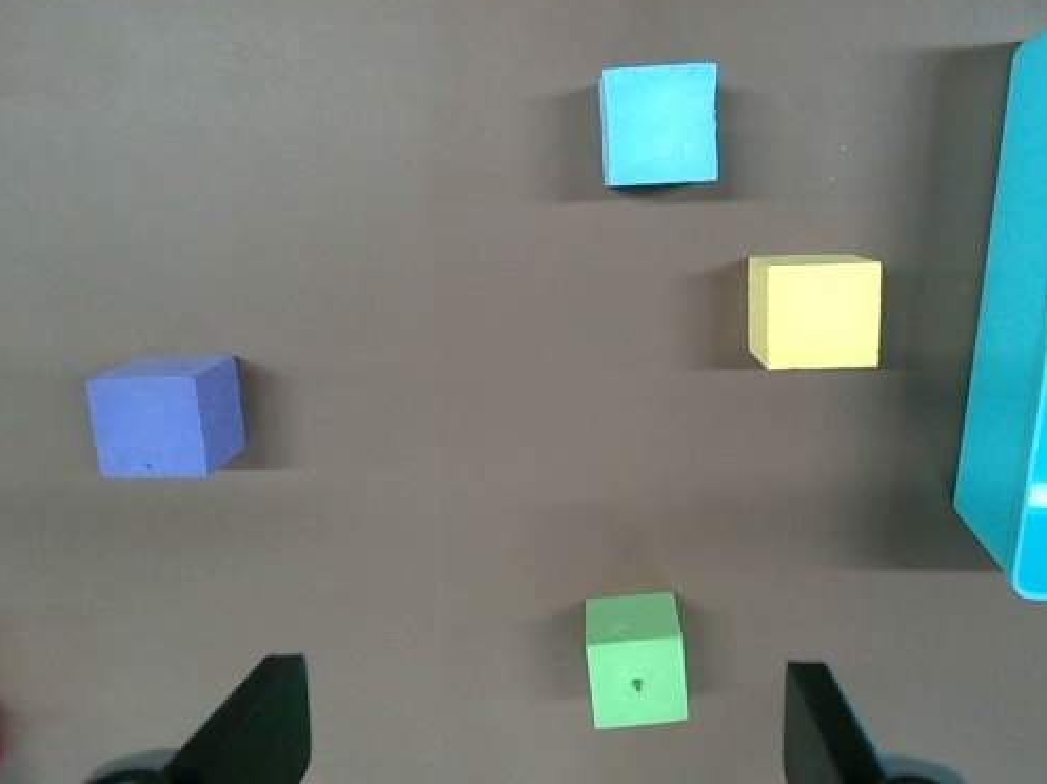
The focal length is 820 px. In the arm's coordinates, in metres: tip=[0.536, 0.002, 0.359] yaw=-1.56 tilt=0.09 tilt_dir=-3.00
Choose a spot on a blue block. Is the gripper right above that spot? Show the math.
Blue block: pixel (165, 412)
Going straight down, the gripper lands at: (578, 361)
Offset right in the picture ≈ -0.235 m
Offset up in the picture ≈ -0.015 m
Picture right, in the arm's axes = (cos(yaw), sin(yaw)) = (cos(-1.56), sin(-1.56)) = (0.011, -1.000)
Picture up, in the arm's axes = (-sin(yaw), cos(yaw)) = (1.000, 0.011)
Move = offset right * picture right + offset up * picture up = -0.235 * (0.011, -1.000) + (-0.015) * (1.000, 0.011) = (-0.018, 0.235) m
Goal = tip + move = (0.536, 0.002) + (-0.018, 0.235) = (0.518, 0.237) m
Distance to move = sqrt((-0.018)^2 + 0.235^2) = 0.236 m
Lined up (within 0.02 m)? 0.236 >= 0.02, so no
